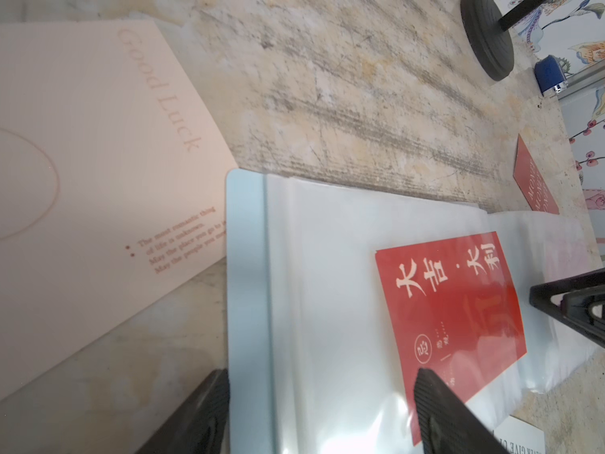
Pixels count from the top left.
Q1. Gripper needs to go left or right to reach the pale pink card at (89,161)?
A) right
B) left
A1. B) left

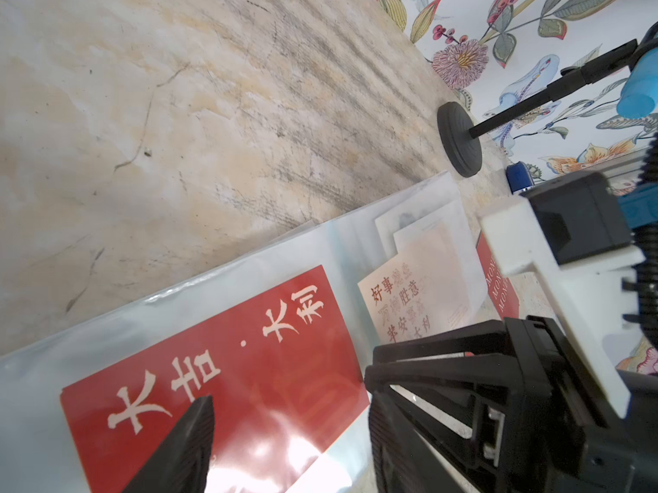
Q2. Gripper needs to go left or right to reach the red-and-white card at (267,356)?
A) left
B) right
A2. A) left

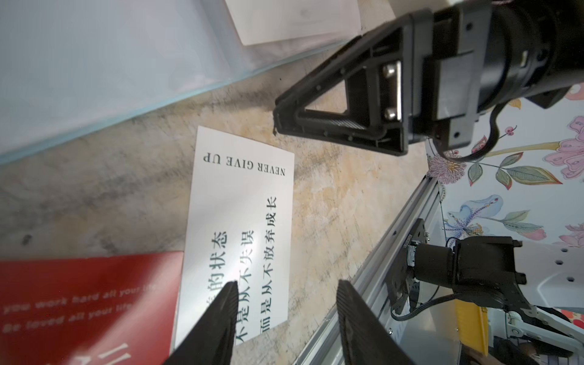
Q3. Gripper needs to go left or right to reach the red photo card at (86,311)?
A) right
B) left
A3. B) left

